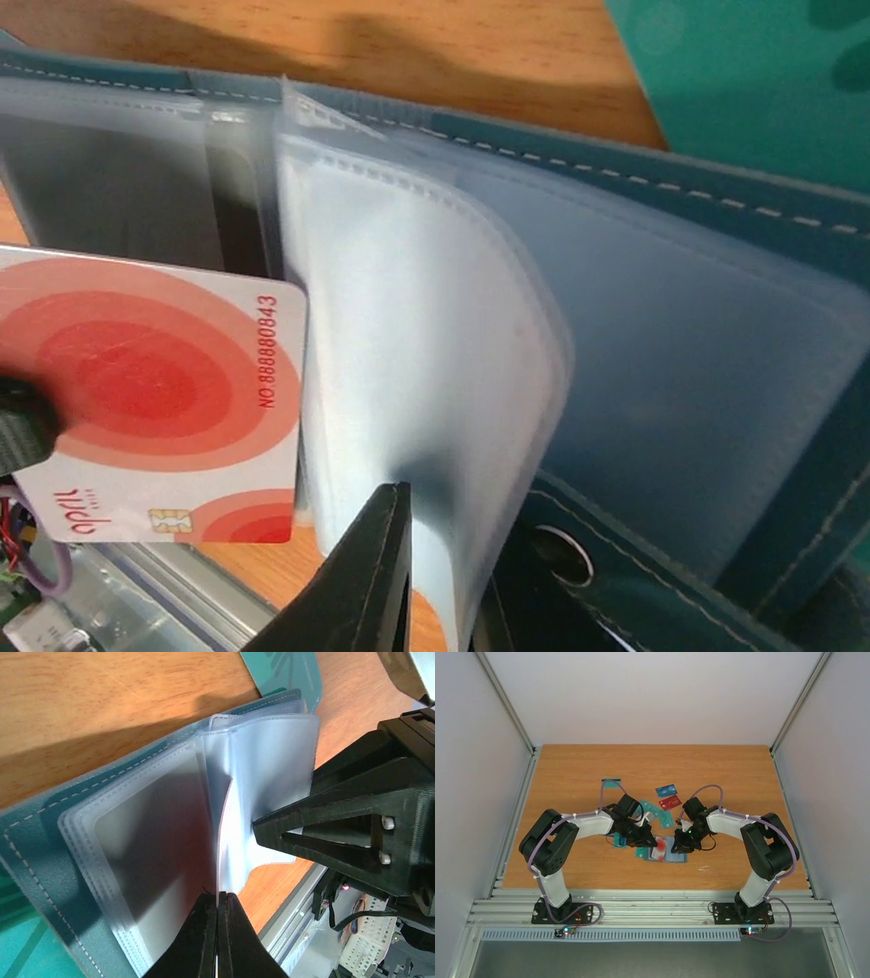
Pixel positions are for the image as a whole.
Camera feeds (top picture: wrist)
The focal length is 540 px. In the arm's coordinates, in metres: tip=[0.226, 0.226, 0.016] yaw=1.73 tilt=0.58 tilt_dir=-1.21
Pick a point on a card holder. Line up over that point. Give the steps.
Card holder: at (709, 407)
Spot straight below the gripper: (434, 511)
Error right in the image ≈ 0.035 m
Error up in the image ≈ 0.036 m
Image right, in the arm's axes = (cos(yaw), sin(yaw)) = (cos(1.73), sin(1.73)) = (-0.159, 0.987)
Image up, in the arm's axes = (-sin(yaw), cos(yaw)) = (-0.987, -0.159)
Move = error right × image right + error up × image up = 0.035 × (-0.159, 0.987) + 0.036 × (-0.987, -0.159) = (-0.041, 0.029) m
Target = tip + move = (0.226, 0.226) + (-0.041, 0.029) = (0.185, 0.255) m
Length of the move = √((-0.041)² + 0.029²) = 0.050 m
Lined up already (within 0.02 m)? 0.050 ≥ 0.02, so no
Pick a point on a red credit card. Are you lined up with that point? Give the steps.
Red credit card: at (150, 394)
Spot straight below the gripper: (434, 511)
Error right in the image ≈ -0.046 m
Error up in the image ≈ 0.020 m
Image right, in the arm's axes = (cos(yaw), sin(yaw)) = (cos(1.73), sin(1.73)) = (-0.159, 0.987)
Image up, in the arm's axes = (-sin(yaw), cos(yaw)) = (-0.987, -0.159)
Move = error right × image right + error up × image up = -0.046 × (-0.159, 0.987) + 0.020 × (-0.987, -0.159) = (-0.012, -0.049) m
Target = tip + move = (0.226, 0.226) + (-0.012, -0.049) = (0.214, 0.177) m
Length of the move = √((-0.012)² + (-0.049)²) = 0.050 m
Lined up (within 0.02 m)? 0.050 ≥ 0.02, so no
